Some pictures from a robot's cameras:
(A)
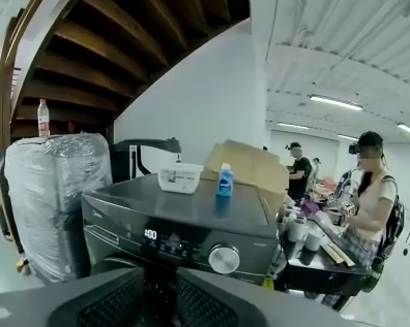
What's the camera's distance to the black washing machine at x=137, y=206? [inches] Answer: 14.7 inches
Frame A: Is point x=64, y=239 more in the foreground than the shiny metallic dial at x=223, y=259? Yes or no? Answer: no
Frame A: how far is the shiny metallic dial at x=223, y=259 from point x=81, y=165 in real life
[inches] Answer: 32.1 inches
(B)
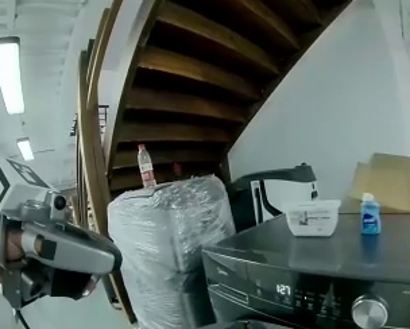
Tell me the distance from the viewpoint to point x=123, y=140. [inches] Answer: 61.1 inches
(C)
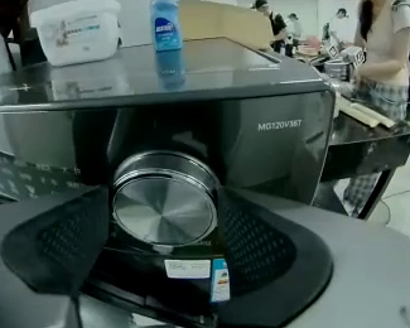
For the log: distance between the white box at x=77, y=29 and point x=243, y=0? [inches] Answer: 214.2 inches
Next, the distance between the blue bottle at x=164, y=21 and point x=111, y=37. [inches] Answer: 3.8 inches
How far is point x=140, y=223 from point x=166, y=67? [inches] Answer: 4.4 inches
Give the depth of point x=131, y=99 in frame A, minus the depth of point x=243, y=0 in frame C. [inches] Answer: -76.2 inches
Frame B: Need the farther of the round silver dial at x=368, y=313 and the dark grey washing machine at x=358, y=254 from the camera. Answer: the dark grey washing machine
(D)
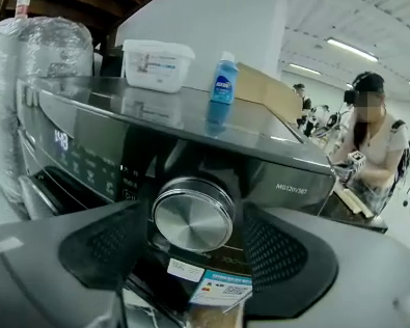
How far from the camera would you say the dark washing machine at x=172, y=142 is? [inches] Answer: 4.6 inches
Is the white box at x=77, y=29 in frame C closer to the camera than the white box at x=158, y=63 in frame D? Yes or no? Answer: yes
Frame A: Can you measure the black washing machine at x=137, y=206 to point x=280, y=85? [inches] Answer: 171.8 inches
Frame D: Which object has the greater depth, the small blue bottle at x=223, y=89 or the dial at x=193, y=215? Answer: the small blue bottle
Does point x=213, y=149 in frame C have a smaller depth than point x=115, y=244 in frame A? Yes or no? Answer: yes
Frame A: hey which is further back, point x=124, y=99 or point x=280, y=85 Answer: point x=280, y=85
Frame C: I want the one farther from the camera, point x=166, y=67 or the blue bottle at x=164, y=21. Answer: the blue bottle at x=164, y=21
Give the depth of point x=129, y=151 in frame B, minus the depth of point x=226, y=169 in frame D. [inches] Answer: 66.1 inches
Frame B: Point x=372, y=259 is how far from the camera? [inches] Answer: 11.1 inches
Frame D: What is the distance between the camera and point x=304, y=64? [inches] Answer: 143.9 inches
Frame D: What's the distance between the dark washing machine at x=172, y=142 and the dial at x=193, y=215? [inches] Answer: 2.2 inches
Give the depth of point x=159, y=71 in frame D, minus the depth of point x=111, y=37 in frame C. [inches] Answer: 1.8 inches
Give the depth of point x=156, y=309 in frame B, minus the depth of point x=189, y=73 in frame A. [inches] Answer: -32.6 inches
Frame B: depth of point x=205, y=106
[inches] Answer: 70.5 inches
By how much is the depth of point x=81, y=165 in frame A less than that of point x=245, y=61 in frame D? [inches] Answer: 24.0 inches
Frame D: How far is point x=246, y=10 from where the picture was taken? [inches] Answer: 39.5 inches
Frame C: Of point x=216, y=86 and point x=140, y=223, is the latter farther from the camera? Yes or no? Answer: yes
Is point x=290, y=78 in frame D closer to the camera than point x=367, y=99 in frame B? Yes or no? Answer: no
